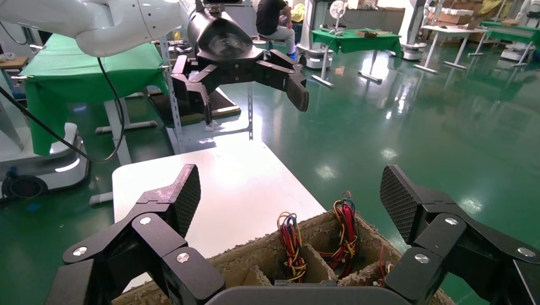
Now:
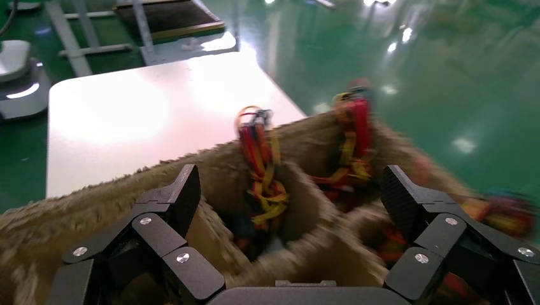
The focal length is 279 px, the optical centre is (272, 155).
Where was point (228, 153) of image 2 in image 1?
[272, 239]
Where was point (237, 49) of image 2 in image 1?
[250, 129]
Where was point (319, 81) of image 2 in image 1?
[322, 152]
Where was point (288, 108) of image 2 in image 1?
[298, 189]
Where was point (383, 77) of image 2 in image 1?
[380, 149]
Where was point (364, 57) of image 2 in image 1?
[362, 131]
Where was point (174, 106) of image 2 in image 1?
[208, 188]
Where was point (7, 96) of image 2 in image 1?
[56, 169]
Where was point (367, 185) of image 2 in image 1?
[353, 258]
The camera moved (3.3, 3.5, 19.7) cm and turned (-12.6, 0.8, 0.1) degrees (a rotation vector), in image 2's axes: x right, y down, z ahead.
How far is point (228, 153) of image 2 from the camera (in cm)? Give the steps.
In image 1: (272, 239)
Lens distortion: small
Corrected for the turn = (272, 239) rotated by (12.6, -0.8, -0.1) degrees = (268, 175)
Shift in x = 268 - 228 = 40 px
Pixels from centre = 268 - 272 = -4 px
Depth = (focal length * move right - pixels from centre * move ahead) / shift = (279 * 3.3 - (-4) * 19.7) / 40 = (920.7 - (-78.8)) / 40 = 999.5 / 40 = 25.0 cm
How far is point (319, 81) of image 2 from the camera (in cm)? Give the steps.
In image 1: (322, 152)
Lens distortion: small
Corrected for the turn = (322, 152) rotated by (12.6, -0.8, -0.1) degrees = (319, 89)
Shift in y = 89 - 81 = 8 px, too small to triangulate
Depth: about 230.3 cm
